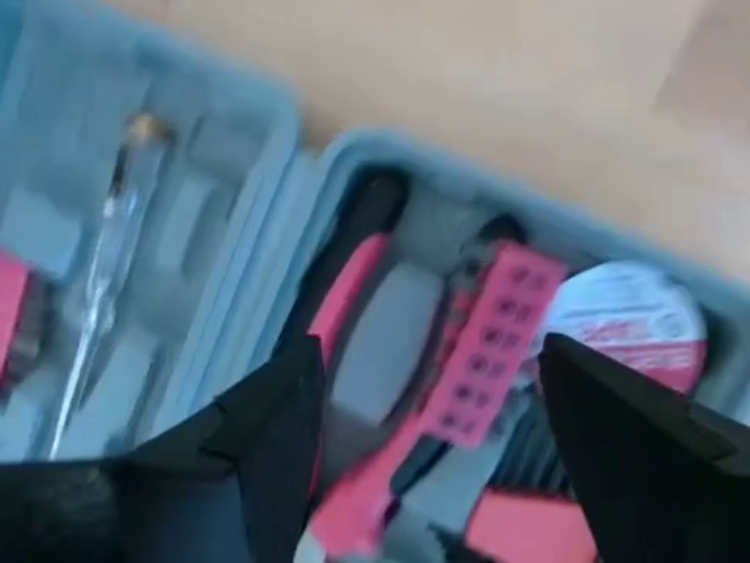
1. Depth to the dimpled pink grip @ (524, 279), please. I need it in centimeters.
About 12.7cm from the camera.
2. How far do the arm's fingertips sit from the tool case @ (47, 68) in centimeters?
Roughly 16.9cm.
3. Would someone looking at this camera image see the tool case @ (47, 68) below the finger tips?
No.
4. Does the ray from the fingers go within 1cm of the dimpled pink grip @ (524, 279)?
no
